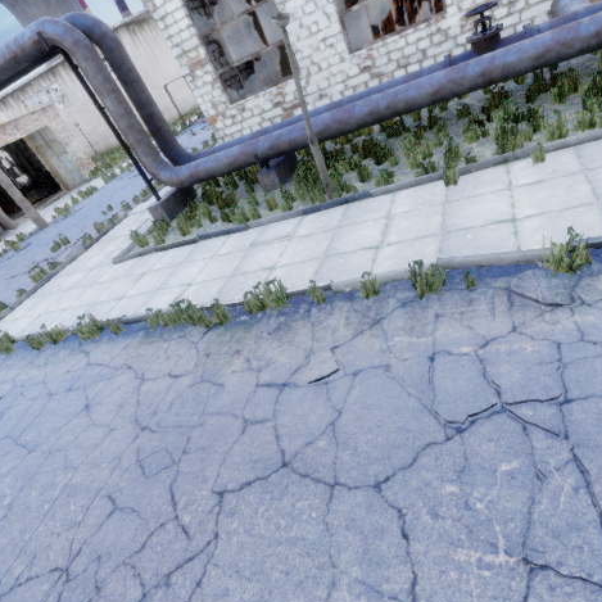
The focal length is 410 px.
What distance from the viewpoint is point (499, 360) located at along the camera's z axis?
386 centimetres

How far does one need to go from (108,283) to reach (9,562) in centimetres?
732

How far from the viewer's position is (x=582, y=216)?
512 cm

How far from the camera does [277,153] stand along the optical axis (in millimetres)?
10728

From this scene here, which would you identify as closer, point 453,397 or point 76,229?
point 453,397

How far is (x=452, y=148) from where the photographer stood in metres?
7.92

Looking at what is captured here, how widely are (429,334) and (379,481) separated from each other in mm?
1838

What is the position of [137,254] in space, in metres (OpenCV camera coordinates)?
(-4.34, -1.19, 11.45)

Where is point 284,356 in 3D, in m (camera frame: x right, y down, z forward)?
(-0.20, 0.73, 5.28)

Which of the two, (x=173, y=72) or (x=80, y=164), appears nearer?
(x=80, y=164)

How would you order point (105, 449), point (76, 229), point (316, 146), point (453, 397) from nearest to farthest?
point (453, 397), point (105, 449), point (316, 146), point (76, 229)

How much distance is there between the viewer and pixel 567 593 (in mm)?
2270

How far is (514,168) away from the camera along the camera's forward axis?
22.5ft

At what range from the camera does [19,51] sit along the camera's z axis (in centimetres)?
1122

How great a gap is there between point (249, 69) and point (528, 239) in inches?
648

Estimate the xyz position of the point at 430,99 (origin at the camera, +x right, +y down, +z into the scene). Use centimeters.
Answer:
(277, -422, 887)

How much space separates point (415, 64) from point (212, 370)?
1133 cm

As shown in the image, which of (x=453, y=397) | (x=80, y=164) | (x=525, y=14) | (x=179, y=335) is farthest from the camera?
(x=80, y=164)

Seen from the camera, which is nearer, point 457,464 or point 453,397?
point 457,464

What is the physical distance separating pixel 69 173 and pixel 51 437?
28525mm

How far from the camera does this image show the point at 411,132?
1061 cm

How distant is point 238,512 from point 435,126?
356 inches

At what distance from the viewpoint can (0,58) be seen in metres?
11.5
